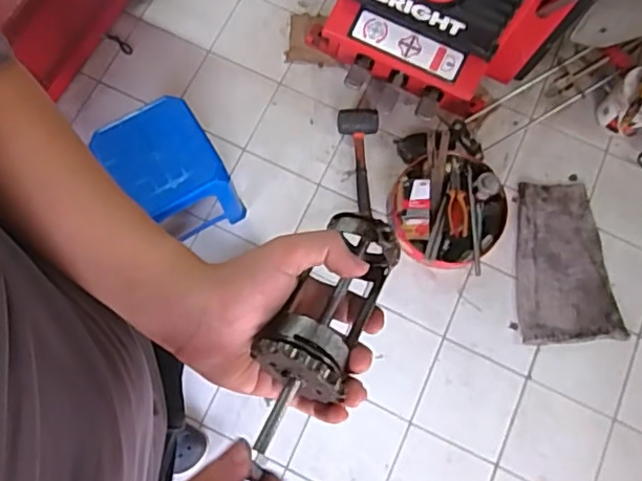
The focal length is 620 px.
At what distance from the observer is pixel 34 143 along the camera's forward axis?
0.338m

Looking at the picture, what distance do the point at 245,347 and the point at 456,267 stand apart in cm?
110.2

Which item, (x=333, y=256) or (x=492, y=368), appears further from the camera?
(x=492, y=368)

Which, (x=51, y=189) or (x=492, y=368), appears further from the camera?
(x=492, y=368)

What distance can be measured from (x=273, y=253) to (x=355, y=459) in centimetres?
107.1

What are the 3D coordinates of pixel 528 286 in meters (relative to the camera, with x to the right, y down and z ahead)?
(0.458, 0.101, 1.432)

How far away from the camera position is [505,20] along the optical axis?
3.786 feet

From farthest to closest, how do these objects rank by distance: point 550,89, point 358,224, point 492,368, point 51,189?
point 550,89, point 492,368, point 358,224, point 51,189

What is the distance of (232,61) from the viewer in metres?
1.498

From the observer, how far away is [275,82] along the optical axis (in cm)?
149.5

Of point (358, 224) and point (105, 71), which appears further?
point (105, 71)

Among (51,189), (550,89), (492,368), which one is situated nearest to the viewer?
(51,189)

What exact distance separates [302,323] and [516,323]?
1155 millimetres

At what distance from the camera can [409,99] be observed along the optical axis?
150.5cm

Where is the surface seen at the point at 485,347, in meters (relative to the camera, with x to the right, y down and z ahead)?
(0.354, 0.232, 1.396)

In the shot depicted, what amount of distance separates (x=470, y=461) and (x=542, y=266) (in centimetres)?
45.6

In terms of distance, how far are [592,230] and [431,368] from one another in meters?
0.496

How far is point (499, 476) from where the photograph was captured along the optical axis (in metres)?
1.321

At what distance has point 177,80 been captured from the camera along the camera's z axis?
1.463 m

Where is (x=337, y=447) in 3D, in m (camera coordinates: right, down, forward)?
(0.031, 0.433, 1.326)

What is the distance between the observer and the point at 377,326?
389 millimetres

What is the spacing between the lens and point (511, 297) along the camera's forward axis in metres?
1.412

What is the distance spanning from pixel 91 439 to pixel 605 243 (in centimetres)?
140.8
